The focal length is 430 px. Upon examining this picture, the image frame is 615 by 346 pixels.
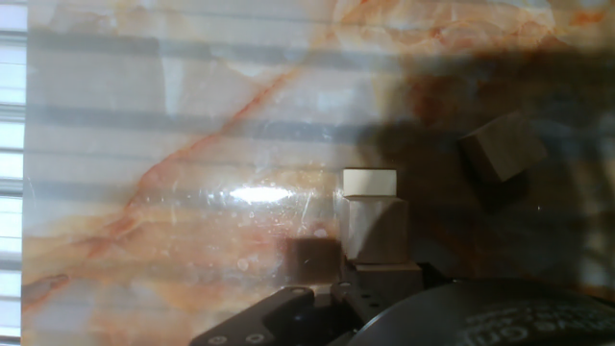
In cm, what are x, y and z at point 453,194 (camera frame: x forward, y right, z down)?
(26.6, 8.5, 1.2)

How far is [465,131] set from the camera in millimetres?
267

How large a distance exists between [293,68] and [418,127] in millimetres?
85

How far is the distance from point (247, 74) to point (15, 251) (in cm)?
17.7

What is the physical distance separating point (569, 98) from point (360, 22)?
0.446 ft

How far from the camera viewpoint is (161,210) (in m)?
0.264

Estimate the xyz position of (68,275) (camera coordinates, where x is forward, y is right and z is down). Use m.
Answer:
(0.264, -0.148, 0.061)

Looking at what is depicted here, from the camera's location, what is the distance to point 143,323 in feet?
0.867

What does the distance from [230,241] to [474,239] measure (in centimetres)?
14.9

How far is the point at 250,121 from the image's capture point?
0.870 ft

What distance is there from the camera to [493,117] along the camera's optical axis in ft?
0.876

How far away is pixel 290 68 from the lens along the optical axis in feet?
0.872

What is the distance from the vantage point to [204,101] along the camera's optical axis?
0.265m

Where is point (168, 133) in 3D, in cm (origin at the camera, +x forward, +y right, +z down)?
(26.5, -8.8, -2.5)

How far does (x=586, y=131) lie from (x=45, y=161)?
1.083ft

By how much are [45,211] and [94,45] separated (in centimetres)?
10.5

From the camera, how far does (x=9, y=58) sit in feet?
0.867

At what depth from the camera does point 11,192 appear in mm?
264
